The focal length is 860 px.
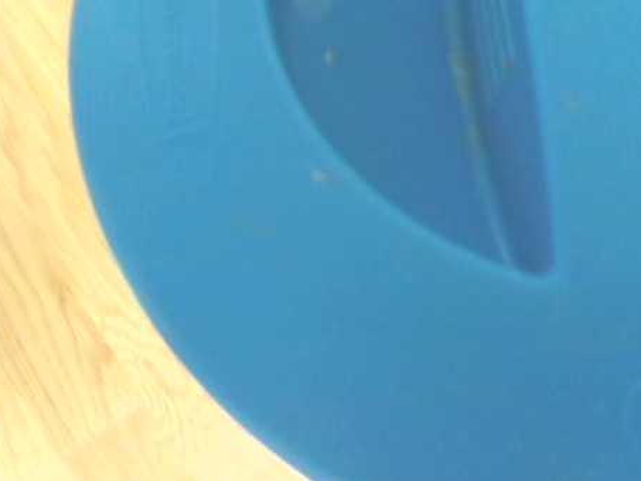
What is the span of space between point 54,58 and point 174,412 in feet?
0.62

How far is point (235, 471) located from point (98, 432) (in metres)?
0.07

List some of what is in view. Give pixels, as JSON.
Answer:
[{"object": "blue lid", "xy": [435, 188]}]

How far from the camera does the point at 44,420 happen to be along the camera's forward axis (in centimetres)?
44.2

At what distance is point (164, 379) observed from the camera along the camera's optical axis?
44.1 cm

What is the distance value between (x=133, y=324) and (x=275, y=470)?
0.336ft

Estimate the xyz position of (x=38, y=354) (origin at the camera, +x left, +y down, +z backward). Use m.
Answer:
(0.143, 0.057, -0.442)

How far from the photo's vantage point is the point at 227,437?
0.44 meters

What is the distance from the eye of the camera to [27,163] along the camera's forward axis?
0.44 m

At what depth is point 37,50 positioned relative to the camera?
1.430 ft

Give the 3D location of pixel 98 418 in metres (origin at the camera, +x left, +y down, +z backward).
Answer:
(0.112, 0.089, -0.442)

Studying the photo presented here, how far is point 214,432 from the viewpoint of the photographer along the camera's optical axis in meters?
0.44

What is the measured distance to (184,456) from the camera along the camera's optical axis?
440 mm

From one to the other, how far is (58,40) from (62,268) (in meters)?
0.12

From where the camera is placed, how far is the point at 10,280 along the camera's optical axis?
44.1 centimetres
